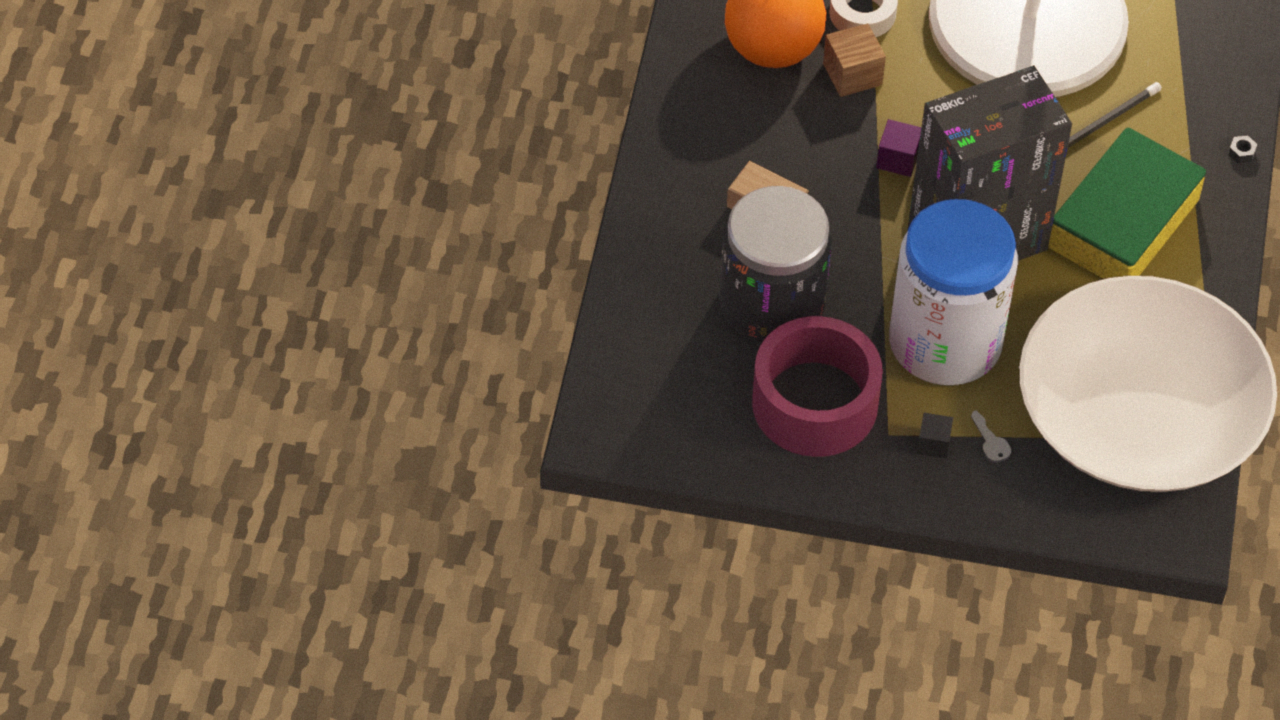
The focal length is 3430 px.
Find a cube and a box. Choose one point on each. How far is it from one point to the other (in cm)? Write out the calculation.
Cube: pixel (854, 59), depth ~ 276.5 cm
Box: pixel (996, 153), depth ~ 256.1 cm
Difference in the image plane ~ 12.8 cm
Depth difference = 276.5 - 256.1 = 20.4 cm
Distance = sqrt(difference in the image plane**2 + depth difference**2) = sqrt(12.8**2 + 20.4**2) = 24.1 cm
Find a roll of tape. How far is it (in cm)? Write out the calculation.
Location: (824, 349)
Opposite edges: (807, 455), (825, 317)
Apparent span = sqrt((825 - 807)**2 + (455 - 317)**2) = 139 px
Real span ~ 10.7 cm
Depth = focal length * real span / apparent span = 3430 * 10.7 / 139 = 264.0 cm
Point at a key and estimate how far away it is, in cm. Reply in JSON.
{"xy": [991, 441], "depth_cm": 260.2}
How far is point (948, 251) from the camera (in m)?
2.541
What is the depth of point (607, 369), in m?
2.638
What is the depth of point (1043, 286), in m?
2.688
